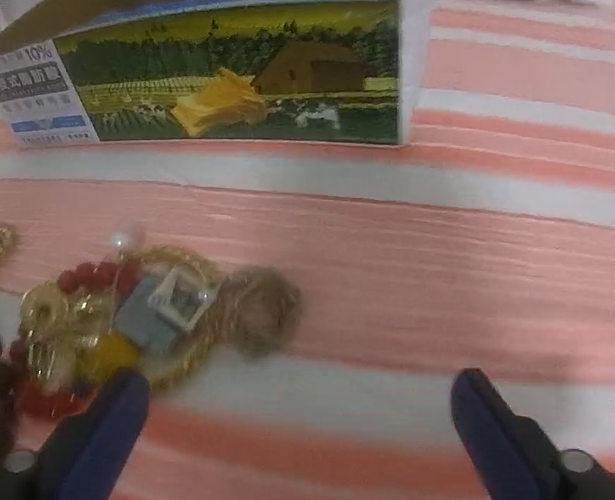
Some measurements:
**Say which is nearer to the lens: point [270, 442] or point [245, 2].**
point [270, 442]

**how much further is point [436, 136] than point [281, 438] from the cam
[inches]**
3.5 inches

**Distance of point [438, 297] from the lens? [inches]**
6.2 inches

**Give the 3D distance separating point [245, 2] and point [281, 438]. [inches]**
6.7 inches

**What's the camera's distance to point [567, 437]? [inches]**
4.6 inches

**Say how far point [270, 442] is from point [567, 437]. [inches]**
3.9 inches

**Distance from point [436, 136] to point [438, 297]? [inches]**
4.0 inches

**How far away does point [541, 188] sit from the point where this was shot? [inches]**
7.4 inches

